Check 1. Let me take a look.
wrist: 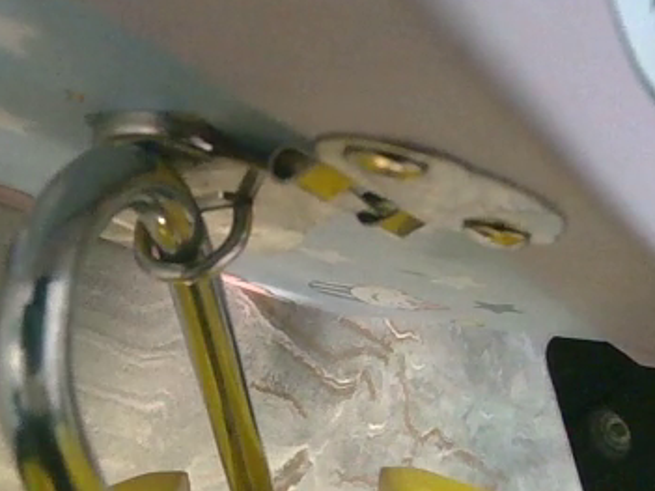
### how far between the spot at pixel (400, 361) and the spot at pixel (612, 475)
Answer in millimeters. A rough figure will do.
50mm.

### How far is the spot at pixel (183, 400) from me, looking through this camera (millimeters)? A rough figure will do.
116mm.

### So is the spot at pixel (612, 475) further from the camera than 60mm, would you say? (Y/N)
Y.

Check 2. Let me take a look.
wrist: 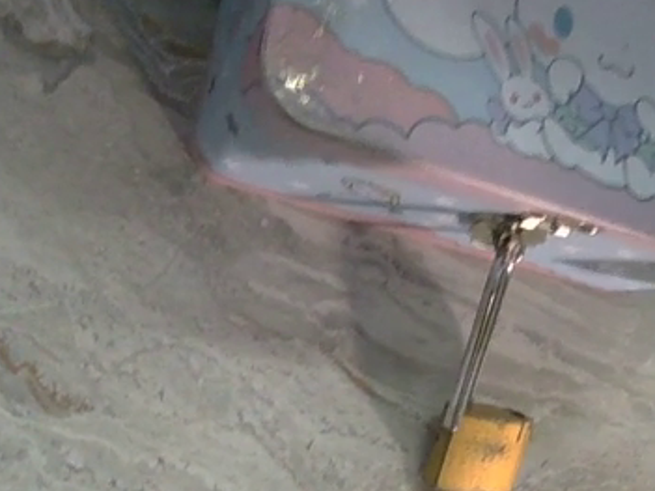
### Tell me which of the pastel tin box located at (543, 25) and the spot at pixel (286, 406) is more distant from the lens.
The spot at pixel (286, 406).

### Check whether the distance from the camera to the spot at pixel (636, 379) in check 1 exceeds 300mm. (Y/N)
N.

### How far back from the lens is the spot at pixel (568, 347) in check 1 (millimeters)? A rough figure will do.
148mm.

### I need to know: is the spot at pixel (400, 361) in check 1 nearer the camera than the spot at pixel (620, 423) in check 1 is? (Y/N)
N.

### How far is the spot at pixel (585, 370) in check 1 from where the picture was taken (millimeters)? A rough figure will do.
145mm.

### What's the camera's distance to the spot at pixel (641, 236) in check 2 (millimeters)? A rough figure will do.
185mm.

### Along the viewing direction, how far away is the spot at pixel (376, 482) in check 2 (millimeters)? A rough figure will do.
228mm.

